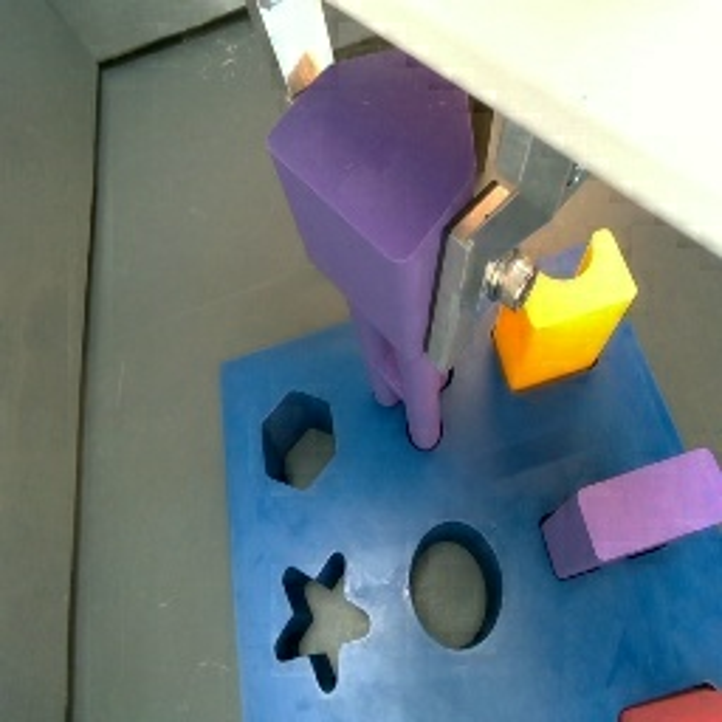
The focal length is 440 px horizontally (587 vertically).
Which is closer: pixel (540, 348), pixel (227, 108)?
pixel (540, 348)
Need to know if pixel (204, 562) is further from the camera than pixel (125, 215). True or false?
False
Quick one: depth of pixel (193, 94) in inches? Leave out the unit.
16.7
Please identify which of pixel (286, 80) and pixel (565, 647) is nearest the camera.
pixel (286, 80)
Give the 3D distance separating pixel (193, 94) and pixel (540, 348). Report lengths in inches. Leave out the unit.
14.8
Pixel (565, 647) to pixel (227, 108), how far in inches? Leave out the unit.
16.1
